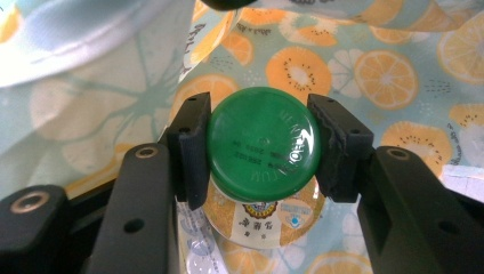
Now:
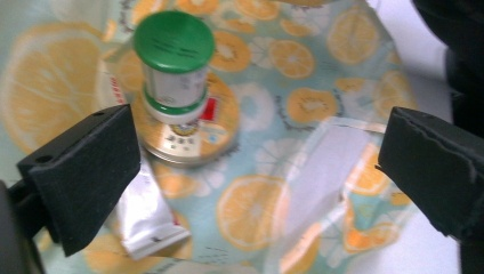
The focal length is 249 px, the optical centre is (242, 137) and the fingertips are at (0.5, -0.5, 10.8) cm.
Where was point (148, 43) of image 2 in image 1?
[228, 151]
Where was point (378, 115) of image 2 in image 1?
out of view
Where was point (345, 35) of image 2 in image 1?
[471, 43]
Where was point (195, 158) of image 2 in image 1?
[273, 245]
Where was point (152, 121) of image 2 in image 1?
[222, 199]
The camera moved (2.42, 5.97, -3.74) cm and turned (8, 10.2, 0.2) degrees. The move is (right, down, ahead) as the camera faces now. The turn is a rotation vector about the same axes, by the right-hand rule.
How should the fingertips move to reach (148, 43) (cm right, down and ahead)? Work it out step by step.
In image 1: (228, 151)
Lens distortion: small
Corrected for the turn = (228, 151) rotated by (-8, -10.2, -0.2) degrees = (182, 187)
Parallax in y = 187 - 43 = 144 px
Pixels from centre = 187 - 137 = 50 px
Depth = (focal length * move down - pixels from centre * move ahead) / parallax = (249 * 5.97 - 50 * (-3.74)) / 144 = (1486.53 - (-187)) / 144 = 1673.53 / 144 = 11.6 cm
Right of the camera = (x - centre x) * depth / focal length = (148 - 242) * 11.6 / 249 = -4.4 cm
Down from the camera = (y - centre y) * depth / focal length = (43 - 137) * 11.6 / 249 = -4.4 cm
From the fingertips = (right, down, depth) - fingertips = (-4.4, -4.4, 11.6) - (0.5, -0.5, 10.8) = (-4.9, -3.9, 0.8) cm
Between the fingers? no
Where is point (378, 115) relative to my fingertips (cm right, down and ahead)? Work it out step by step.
In image 1: out of view, so can't triangulate
Depth ≈ 22.1 cm
Right of the camera = (x - centre x) * depth / focal length = (378 - 242) * 22.1 / 249 = 12.1 cm
Down from the camera = (y - centre y) * depth / focal length = (115 - 137) * 22.1 / 249 = -2.0 cm
From the fingertips = (right, down, depth) - fingertips = (12.1, -2.0, 22.1) - (0.5, -0.5, 10.8) = (11.6, -1.5, 11.3) cm
Between the fingers? no
